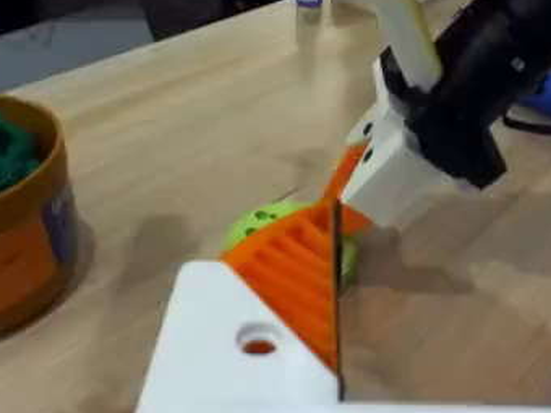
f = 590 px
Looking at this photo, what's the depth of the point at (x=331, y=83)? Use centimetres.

62.2 centimetres

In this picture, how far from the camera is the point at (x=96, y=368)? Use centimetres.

35.1 centimetres

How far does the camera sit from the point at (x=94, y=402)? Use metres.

0.333 metres

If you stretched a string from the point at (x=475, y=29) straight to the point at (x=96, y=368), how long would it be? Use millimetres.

281 millimetres

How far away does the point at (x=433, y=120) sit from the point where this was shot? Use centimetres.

30.0 centimetres

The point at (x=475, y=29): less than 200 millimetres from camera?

no

